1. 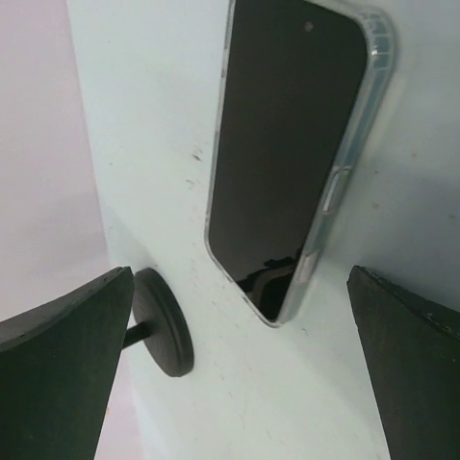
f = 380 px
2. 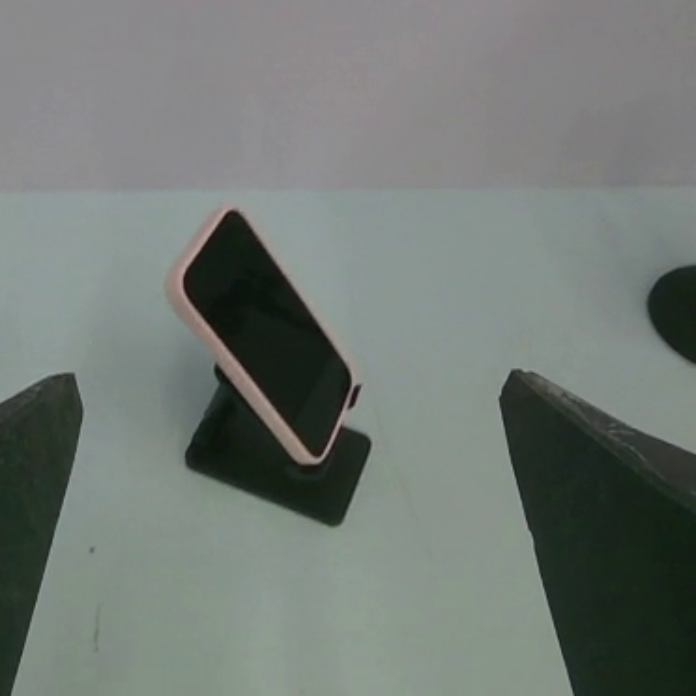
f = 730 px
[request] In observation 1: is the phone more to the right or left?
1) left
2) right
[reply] 2
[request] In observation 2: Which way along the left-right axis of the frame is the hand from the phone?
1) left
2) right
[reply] 2
